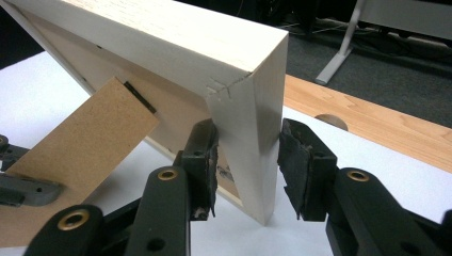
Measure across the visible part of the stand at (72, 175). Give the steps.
Physical span: about 5.4 cm
Edge pixels: (42, 140), (89, 195)
Apparent span = sqrt((89 - 42)^2 + (195 - 140)^2) = 72 px
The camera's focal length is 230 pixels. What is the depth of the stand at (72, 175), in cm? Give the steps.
Distance = focal length * physical span / apparent span = 230 * 5.4 / 72 = 17.2 cm
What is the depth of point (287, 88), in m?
0.39
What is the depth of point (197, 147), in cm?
7.6
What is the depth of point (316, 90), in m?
0.39
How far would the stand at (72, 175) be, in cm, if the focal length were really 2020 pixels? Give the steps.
Distance = focal length * physical span / apparent span = 2020 * 5.4 / 72 = 151.5 cm
